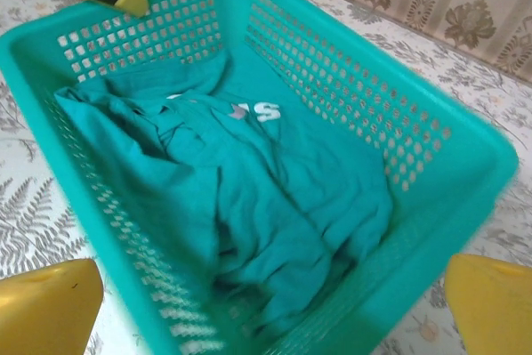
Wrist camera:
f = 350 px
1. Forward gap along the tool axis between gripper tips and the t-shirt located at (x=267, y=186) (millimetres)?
181
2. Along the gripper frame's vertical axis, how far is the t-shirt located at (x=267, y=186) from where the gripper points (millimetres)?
down: 87
